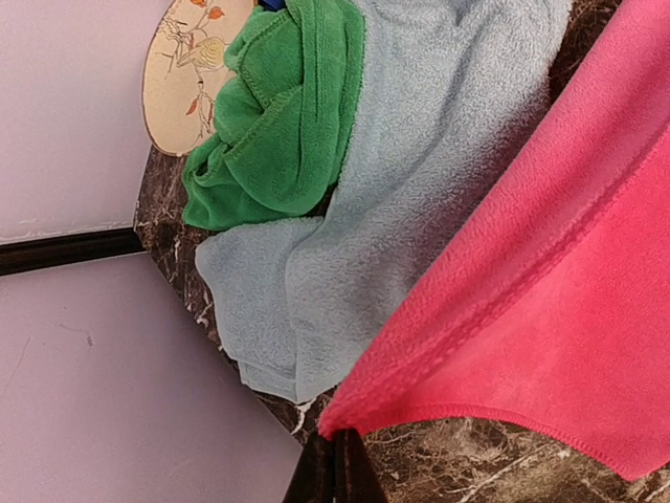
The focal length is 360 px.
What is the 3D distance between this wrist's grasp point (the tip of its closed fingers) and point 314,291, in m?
0.128

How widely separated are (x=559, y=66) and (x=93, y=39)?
427mm

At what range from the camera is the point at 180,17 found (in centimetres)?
31.7

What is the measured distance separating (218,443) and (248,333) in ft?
0.427

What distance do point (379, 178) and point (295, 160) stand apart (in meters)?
0.055

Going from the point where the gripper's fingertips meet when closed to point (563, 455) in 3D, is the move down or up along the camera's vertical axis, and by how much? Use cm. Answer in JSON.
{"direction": "down", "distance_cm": 8.0}

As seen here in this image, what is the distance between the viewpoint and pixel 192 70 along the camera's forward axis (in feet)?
1.048

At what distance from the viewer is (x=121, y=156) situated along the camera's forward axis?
41.6 cm

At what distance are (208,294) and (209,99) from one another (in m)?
0.198

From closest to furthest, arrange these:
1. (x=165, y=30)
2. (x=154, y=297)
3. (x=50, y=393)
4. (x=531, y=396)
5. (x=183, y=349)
(x=531, y=396) < (x=50, y=393) < (x=165, y=30) < (x=183, y=349) < (x=154, y=297)

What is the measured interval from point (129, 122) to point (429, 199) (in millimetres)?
398

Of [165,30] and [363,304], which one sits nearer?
[363,304]

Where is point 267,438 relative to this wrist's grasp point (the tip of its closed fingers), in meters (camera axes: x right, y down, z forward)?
(-0.066, 0.148, 0.259)

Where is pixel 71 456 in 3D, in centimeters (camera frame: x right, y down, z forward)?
(-23.5, 18.8, 23.7)

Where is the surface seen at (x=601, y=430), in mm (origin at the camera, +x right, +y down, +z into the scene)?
(169, 109, 156)

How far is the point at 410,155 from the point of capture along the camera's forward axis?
21.1cm

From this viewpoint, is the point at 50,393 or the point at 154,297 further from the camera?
the point at 154,297

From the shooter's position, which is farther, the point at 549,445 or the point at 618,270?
the point at 549,445

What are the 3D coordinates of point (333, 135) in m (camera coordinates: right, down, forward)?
(0.004, -0.069, 0.206)

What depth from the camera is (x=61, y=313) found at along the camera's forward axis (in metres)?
0.351

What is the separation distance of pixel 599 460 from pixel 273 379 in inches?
10.74

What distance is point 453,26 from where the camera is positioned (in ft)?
0.565

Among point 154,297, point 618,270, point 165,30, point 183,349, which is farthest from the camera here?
point 154,297

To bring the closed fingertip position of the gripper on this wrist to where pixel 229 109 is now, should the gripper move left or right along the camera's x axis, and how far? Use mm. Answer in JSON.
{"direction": "left", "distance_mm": 71}

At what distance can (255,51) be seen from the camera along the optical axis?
0.200 m

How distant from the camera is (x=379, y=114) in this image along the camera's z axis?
219mm

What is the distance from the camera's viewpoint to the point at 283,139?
0.213 metres
